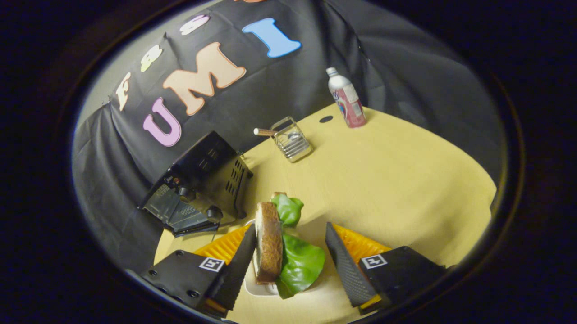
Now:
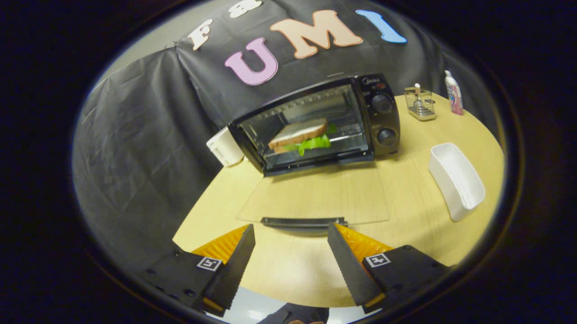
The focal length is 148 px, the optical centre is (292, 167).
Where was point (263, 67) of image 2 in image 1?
[170, 129]
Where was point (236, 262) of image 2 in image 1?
on the gripper
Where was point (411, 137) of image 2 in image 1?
[268, 193]
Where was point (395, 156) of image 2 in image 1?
[243, 223]
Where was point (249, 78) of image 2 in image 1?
[164, 140]
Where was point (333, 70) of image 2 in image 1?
[223, 118]
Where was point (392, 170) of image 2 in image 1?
hidden
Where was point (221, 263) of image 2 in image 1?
on the gripper
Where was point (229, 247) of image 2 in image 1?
on the gripper
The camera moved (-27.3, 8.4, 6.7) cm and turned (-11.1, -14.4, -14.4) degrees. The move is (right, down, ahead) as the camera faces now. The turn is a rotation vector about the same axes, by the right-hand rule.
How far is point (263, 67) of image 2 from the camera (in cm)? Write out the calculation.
In image 1: (170, 129)
Lens distortion: too large to triangulate
Depth ≈ 58.0 cm
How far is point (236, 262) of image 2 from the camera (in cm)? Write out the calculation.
In image 1: it moves with the camera, so can't triangulate
Depth ≈ 7.7 cm
